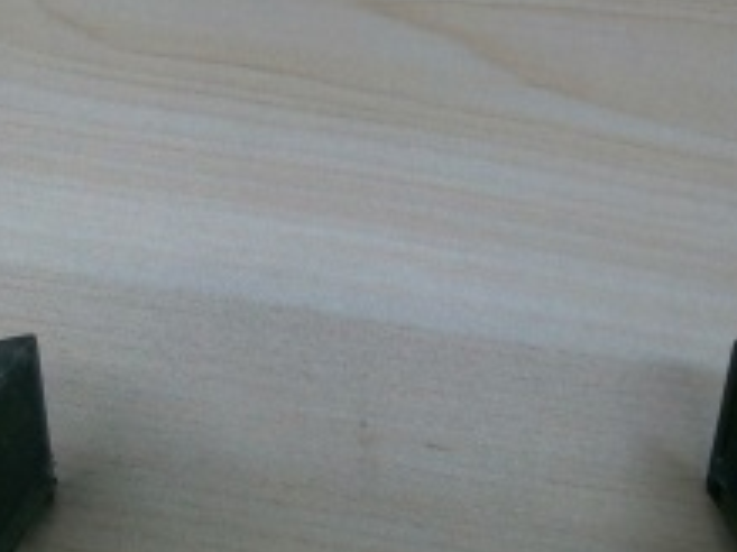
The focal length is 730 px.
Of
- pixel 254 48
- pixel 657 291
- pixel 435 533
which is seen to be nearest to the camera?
pixel 435 533

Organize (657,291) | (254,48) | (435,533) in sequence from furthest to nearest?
(254,48) → (657,291) → (435,533)

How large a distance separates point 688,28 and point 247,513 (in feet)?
0.41

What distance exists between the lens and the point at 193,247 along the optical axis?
11.6cm

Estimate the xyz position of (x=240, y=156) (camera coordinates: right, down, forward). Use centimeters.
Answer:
(-2.2, -2.0, 12.6)

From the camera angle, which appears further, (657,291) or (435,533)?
(657,291)

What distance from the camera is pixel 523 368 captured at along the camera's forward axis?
0.11m

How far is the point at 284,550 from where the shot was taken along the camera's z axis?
0.307 ft

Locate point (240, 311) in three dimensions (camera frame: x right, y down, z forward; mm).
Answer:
(-20, 5, 111)

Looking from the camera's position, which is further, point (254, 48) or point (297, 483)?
point (254, 48)

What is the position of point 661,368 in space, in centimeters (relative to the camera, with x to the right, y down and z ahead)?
(4.3, 1.4, 11.1)

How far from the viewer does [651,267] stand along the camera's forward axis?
12.0 cm

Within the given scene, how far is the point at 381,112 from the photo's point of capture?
133mm

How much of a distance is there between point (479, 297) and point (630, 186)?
0.04 metres

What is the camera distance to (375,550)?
0.10m

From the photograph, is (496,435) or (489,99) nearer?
(496,435)

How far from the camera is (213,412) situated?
0.10m

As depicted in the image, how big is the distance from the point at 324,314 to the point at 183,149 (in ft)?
0.13

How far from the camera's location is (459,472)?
0.10m

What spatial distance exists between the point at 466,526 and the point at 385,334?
3.0 cm

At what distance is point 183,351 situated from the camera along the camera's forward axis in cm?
10.7

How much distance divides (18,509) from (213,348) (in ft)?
0.13

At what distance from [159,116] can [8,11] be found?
0.139 ft
